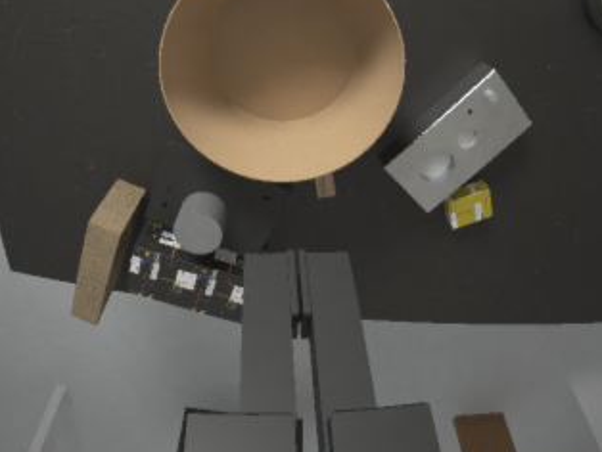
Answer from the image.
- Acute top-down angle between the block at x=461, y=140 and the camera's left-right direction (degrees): 45
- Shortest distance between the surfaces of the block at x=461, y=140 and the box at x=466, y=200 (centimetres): 1.4
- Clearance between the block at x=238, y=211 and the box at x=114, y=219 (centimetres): 1.3
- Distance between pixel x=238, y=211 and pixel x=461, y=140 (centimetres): 24.2
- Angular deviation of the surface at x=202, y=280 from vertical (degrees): 90
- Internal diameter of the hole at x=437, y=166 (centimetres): 3.9
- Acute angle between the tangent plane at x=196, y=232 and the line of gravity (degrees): 90
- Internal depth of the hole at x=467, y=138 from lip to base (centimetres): 0.6
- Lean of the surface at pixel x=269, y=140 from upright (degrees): 16
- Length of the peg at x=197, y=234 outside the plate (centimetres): 4.0
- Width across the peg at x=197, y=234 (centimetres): 4.7
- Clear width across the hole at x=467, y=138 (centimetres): 2.3
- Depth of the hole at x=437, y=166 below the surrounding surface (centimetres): 1.5
